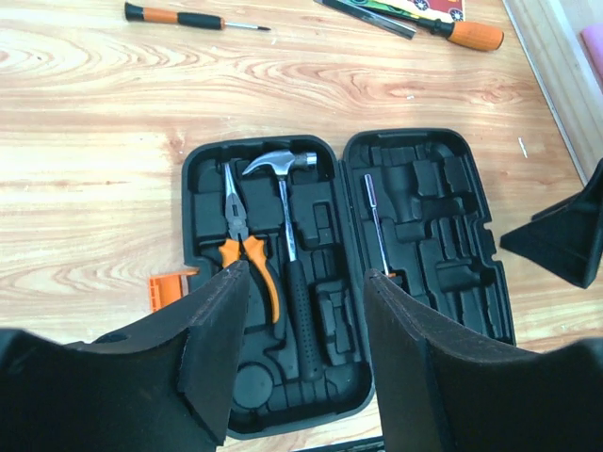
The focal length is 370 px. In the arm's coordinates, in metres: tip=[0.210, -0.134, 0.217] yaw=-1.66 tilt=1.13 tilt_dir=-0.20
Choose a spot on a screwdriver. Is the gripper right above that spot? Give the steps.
Screwdriver: pixel (135, 13)
Where the gripper would land: (259, 298)
Error right in the picture ≈ -0.137 m
Error up in the picture ≈ 0.268 m
Picture right, in the arm's axes = (cos(yaw), sin(yaw)) = (cos(-1.66), sin(-1.66)) = (-0.089, -0.996)
Picture up, in the arm's axes = (-sin(yaw), cos(yaw)) = (0.996, -0.089)
Move = error right × picture right + error up × picture up = -0.137 × (-0.089, -0.996) + 0.268 × (0.996, -0.089) = (0.279, 0.113) m
Target = tip + move = (0.210, -0.134) + (0.279, 0.113) = (0.489, -0.021) m
Distance to move = √(0.279² + 0.113²) = 0.301 m
Lined up (within 0.02 m)? 0.301 ≥ 0.02, so no
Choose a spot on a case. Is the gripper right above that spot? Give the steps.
Case: pixel (434, 212)
Where the gripper would land: (259, 298)
Error right in the picture ≈ 0.178 m
Error up in the picture ≈ 0.096 m
Picture right, in the arm's axes = (cos(yaw), sin(yaw)) = (cos(-1.66), sin(-1.66)) = (-0.089, -0.996)
Picture up, in the arm's axes = (-sin(yaw), cos(yaw)) = (0.996, -0.089)
Move = error right × picture right + error up × picture up = 0.178 × (-0.089, -0.996) + 0.096 × (0.996, -0.089) = (0.080, -0.186) m
Target = tip + move = (0.210, -0.134) + (0.080, -0.186) = (0.290, -0.320) m
Distance to move = √(0.080² + (-0.186)²) = 0.202 m
Lined up (within 0.02 m)? 0.202 ≥ 0.02, so no
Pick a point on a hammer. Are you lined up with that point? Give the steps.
Hammer: pixel (284, 160)
Where the gripper would land: (259, 298)
Error right in the picture ≈ 0.015 m
Error up in the picture ≈ 0.128 m
Picture right, in the arm's axes = (cos(yaw), sin(yaw)) = (cos(-1.66), sin(-1.66)) = (-0.089, -0.996)
Picture up, in the arm's axes = (-sin(yaw), cos(yaw)) = (0.996, -0.089)
Move = error right × picture right + error up × picture up = 0.015 × (-0.089, -0.996) + 0.128 × (0.996, -0.089) = (0.126, -0.026) m
Target = tip + move = (0.210, -0.134) + (0.126, -0.026) = (0.336, -0.160) m
Distance to move = √(0.126² + (-0.026)²) = 0.129 m
Lined up (within 0.02 m)? 0.129 ≥ 0.02, so no
